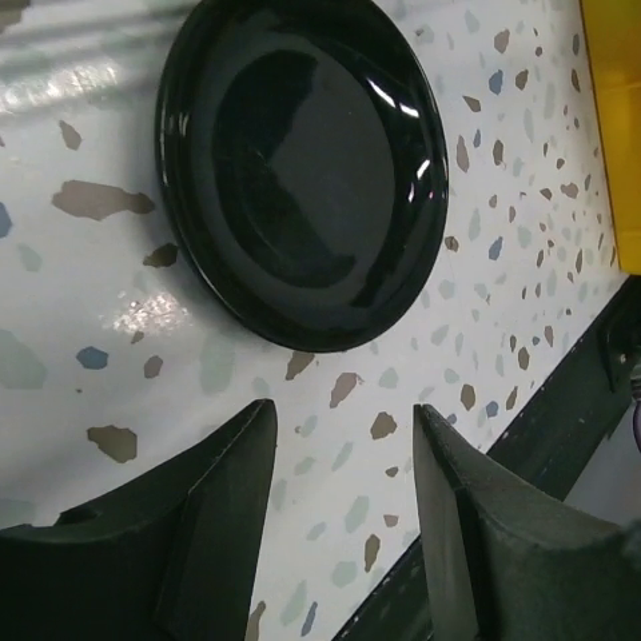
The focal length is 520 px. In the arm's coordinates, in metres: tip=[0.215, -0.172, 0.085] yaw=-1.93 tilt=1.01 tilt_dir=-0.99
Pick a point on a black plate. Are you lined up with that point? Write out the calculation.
Black plate: pixel (302, 147)
Going straight down, the gripper lands at: (212, 372)
Error right in the image ≈ 0.040 m
Error up in the image ≈ 0.092 m
Image right, in the arm's axes = (cos(yaw), sin(yaw)) = (cos(-1.93), sin(-1.93)) = (-0.352, -0.936)
Image up, in the arm's axes = (-sin(yaw), cos(yaw)) = (0.936, -0.352)
Move = error right × image right + error up × image up = 0.040 × (-0.352, -0.936) + 0.092 × (0.936, -0.352) = (0.072, -0.070) m
New position = tip + move = (0.215, -0.172) + (0.072, -0.070) = (0.287, -0.242) m
Distance to move = √(0.072² + (-0.070)²) = 0.100 m
Lined up (within 0.02 m)? 0.100 ≥ 0.02, so no
